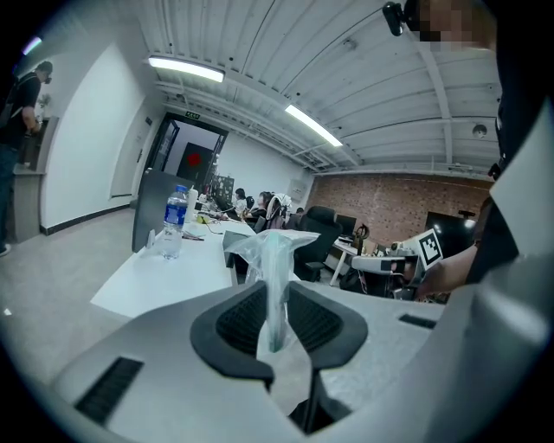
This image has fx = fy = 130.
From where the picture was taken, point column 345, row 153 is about 262.6 centimeters away.
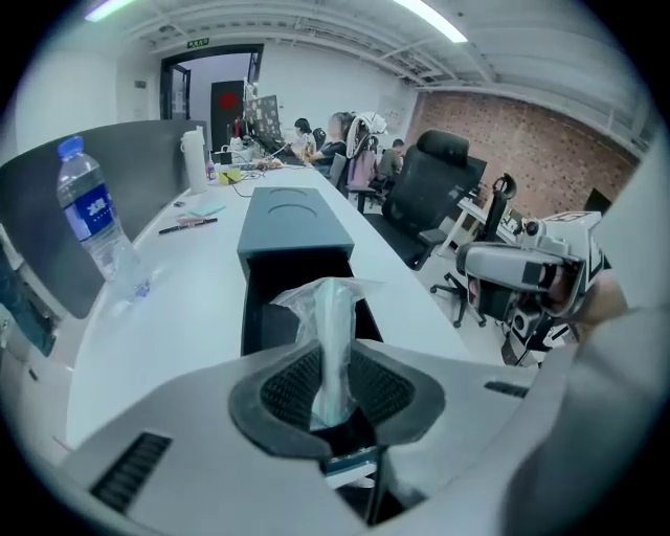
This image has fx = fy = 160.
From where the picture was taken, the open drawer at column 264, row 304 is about 20.0 centimeters away.
